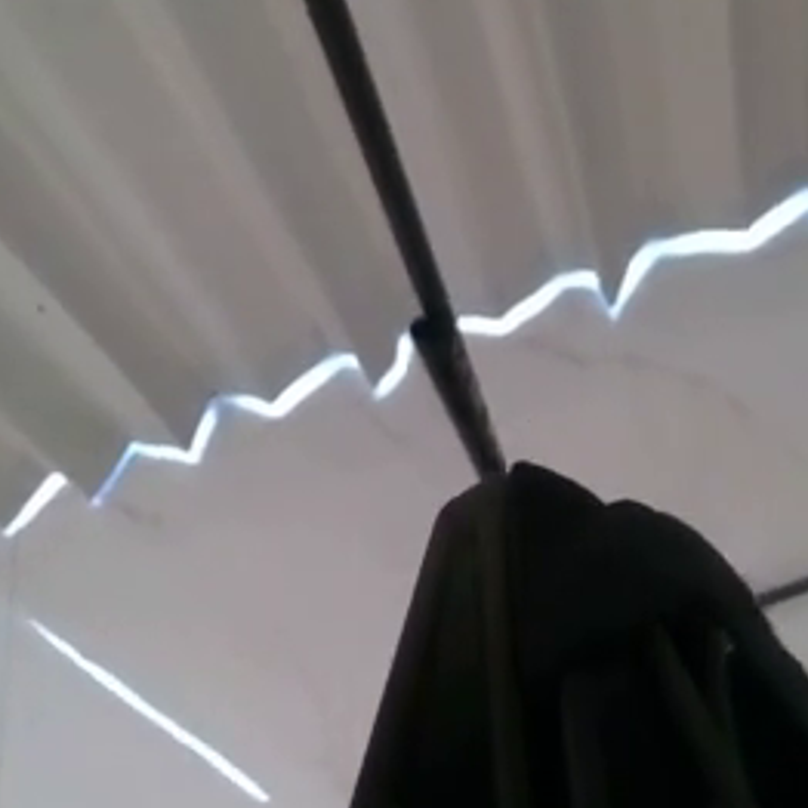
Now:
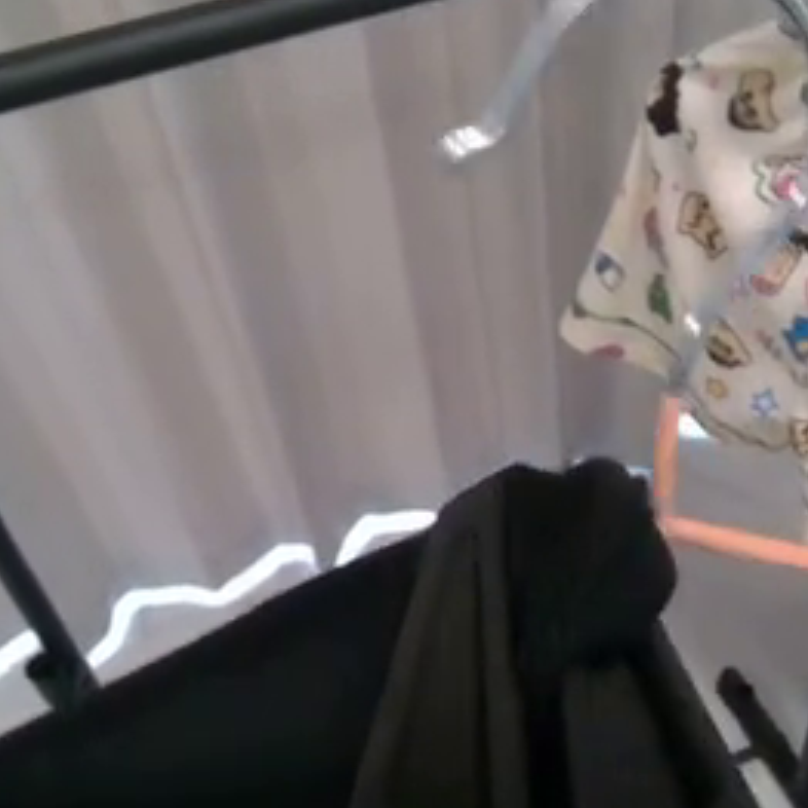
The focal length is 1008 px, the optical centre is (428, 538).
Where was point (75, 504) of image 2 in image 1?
[366, 235]
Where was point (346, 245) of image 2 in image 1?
out of view
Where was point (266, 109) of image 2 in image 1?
out of view
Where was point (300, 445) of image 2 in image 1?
[594, 163]
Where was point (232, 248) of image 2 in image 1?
out of view
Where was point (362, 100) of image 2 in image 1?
out of view
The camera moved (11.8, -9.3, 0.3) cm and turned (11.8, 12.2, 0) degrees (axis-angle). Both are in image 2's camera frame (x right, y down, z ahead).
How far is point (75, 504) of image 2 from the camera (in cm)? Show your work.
In image 1: (366, 235)
Lens distortion: small
With the camera's turn undone = (366, 235) rotated by (-11.8, -12.2, 0) degrees = (151, 445)
Shift in x = 151 - 75 = 76 px
Pixels from centre = 151 - 428 = -277 px
Depth = (focal length * move right - pixels from centre * move ahead) / shift = (1008 * 11.8 - (-277) * 0.3) / 76 = (11894.4 - (-83.1)) / 76 = 11977.5 / 76 = 157.6 cm
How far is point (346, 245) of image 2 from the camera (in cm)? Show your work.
In image 1: out of view, so can't triangulate
Depth by eye ≈ 136.4 cm
